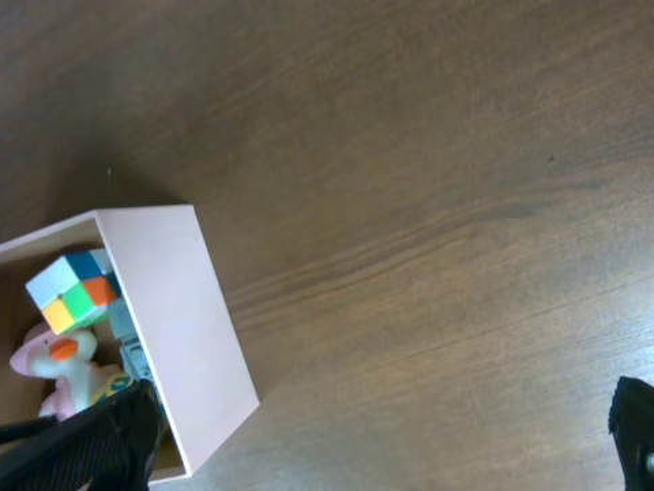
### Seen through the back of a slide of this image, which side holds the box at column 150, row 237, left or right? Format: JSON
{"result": "right"}

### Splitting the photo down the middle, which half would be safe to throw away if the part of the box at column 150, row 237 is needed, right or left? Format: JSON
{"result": "right"}

